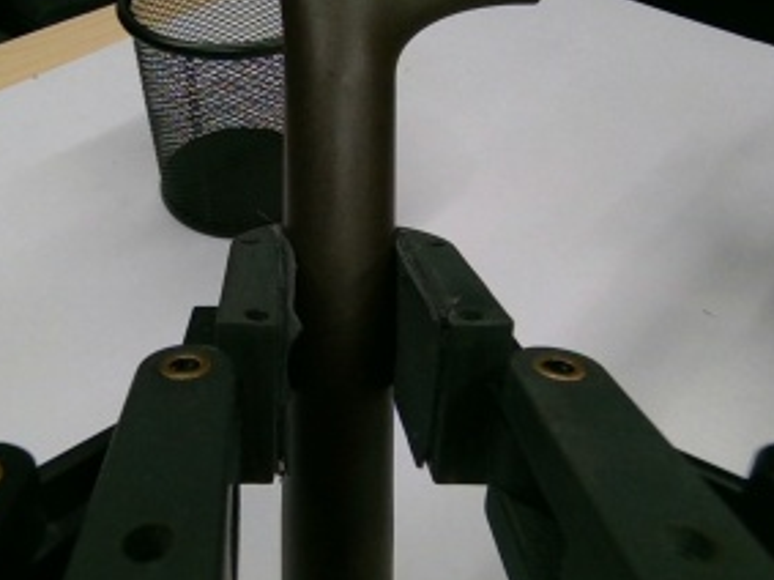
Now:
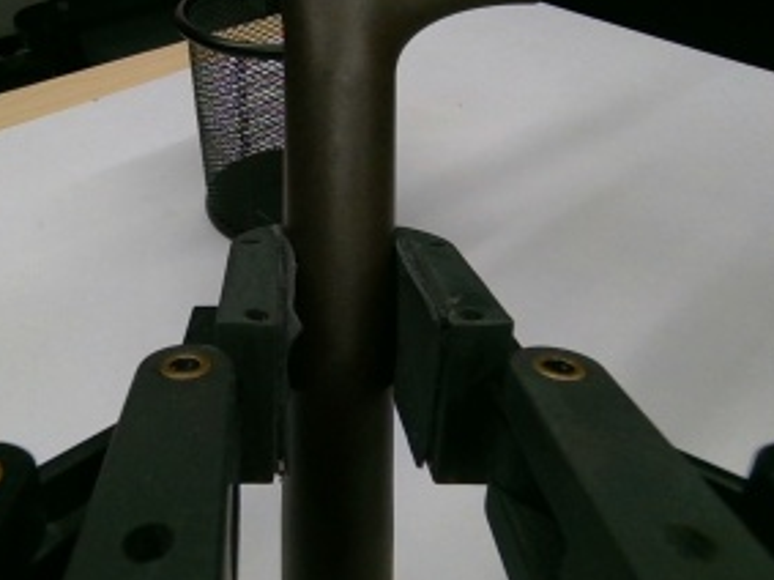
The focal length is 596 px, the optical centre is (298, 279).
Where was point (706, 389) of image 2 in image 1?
[636, 353]
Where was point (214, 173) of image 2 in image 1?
[167, 157]
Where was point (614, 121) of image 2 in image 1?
[555, 82]
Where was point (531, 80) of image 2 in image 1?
[477, 40]
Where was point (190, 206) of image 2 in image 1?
[145, 193]
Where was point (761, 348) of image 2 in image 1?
[684, 310]
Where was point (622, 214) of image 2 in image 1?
[563, 182]
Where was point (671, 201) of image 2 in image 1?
[608, 165]
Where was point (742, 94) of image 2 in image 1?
[675, 49]
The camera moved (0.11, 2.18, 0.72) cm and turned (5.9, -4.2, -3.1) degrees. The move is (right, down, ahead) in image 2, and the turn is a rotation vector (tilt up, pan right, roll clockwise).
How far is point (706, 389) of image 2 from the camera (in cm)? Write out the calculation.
Match in image 1: (636, 353)
Lens distortion: small
Corrected for the turn = (636, 353) rotated by (-5.9, 4.2, 3.1) degrees = (698, 442)
Parallax in y = 442 - 389 = 53 px
Pixels from centre = 442 - 279 = 163 px
Depth = (focal length * move down - pixels from centre * move ahead) / parallax = (596 * 2.18 - 163 * 0.72) / 53 = (1299.28 - 117.36) / 53 = 1181.92 / 53 = 22.3 cm
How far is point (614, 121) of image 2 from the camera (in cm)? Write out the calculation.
Match in image 1: (555, 82)
Lens distortion: small
Corrected for the turn = (555, 82) rotated by (-5.9, 4.2, 3.1) degrees = (610, 158)
Parallax in y = 158 - 121 = 37 px
Pixels from centre = 158 - 279 = -121 px
Depth = (focal length * move down - pixels from centre * move ahead) / parallax = (596 * 2.18 - (-121) * 0.72) / 37 = (1299.28 - (-87.12)) / 37 = 1386.4 / 37 = 37.5 cm
